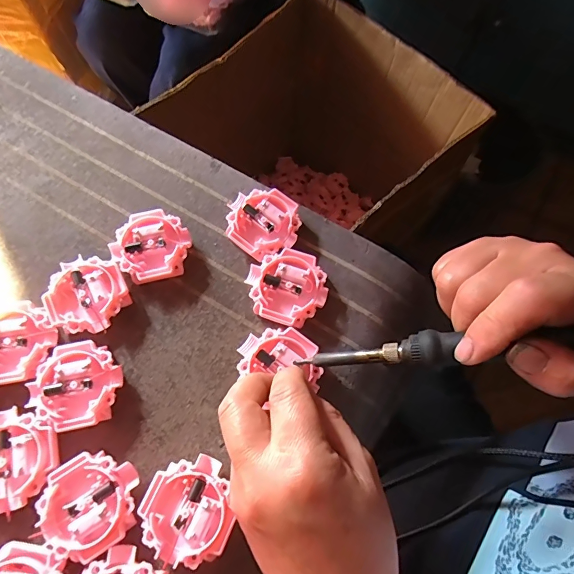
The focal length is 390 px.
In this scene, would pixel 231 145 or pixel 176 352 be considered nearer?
pixel 176 352

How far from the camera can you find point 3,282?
0.28 metres

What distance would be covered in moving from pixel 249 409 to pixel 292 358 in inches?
2.29

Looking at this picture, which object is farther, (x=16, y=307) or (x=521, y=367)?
(x=16, y=307)

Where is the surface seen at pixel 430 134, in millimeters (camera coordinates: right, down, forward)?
(246, -260, 676)

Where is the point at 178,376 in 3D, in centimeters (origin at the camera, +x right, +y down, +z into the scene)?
(-7.2, 6.0, 26.3)

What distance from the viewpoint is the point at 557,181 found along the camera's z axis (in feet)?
3.90

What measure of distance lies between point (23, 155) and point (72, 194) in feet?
0.20

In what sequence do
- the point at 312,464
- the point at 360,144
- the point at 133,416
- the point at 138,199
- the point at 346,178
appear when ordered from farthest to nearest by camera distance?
the point at 346,178 → the point at 360,144 → the point at 138,199 → the point at 133,416 → the point at 312,464

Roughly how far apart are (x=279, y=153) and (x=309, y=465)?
85.5 centimetres

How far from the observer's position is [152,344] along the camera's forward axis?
0.27m

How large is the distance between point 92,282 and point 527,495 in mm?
332

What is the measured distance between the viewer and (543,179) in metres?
1.19

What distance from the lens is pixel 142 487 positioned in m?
0.23

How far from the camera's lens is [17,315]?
0.26 meters

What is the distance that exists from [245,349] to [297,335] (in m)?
0.04

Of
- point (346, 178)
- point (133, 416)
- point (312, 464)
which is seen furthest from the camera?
point (346, 178)

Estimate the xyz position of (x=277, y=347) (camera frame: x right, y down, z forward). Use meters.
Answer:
(-0.006, 0.039, 0.255)

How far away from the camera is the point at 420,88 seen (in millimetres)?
630

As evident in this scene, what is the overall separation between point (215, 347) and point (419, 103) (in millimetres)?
582

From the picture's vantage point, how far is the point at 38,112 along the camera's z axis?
1.107ft

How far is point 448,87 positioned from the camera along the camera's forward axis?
0.59 m

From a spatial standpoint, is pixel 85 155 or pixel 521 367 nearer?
pixel 521 367
